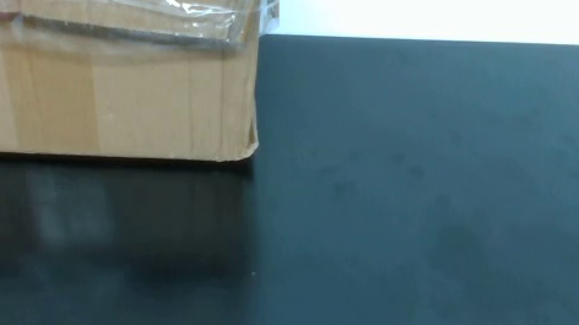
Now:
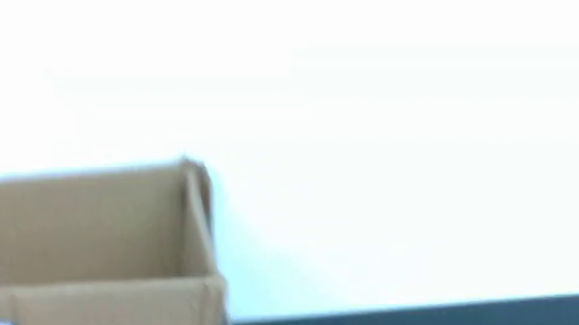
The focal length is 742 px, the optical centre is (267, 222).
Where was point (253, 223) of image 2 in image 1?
out of view
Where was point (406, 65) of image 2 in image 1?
out of view
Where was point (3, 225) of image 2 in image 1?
out of view
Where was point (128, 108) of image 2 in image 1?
out of view
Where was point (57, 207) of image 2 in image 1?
out of view
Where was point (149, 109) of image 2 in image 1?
out of view
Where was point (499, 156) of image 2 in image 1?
out of view
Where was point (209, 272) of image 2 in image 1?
out of view
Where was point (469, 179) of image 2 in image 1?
out of view
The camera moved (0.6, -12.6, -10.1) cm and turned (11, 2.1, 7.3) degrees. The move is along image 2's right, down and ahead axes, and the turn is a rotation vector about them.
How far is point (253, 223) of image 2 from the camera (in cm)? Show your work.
In image 1: out of view, so can't triangulate
Depth ≈ 70.5 cm
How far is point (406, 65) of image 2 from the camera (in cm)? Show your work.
In image 1: out of view, so can't triangulate
Depth ≈ 63.5 cm
